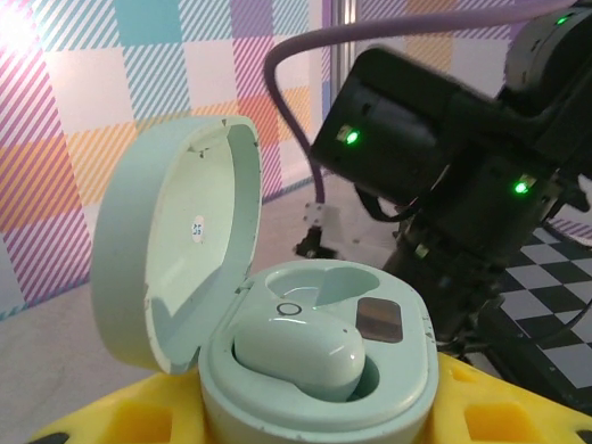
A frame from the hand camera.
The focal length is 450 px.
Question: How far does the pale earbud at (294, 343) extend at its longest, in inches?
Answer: Probably 0.8 inches.

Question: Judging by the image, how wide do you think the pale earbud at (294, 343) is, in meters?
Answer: Something like 0.012 meters.

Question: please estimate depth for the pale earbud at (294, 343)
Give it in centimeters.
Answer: 6.6 centimeters, roughly.

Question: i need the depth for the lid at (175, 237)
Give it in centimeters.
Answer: 8.1 centimeters.

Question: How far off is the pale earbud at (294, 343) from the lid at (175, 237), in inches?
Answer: Estimated: 1.2 inches.

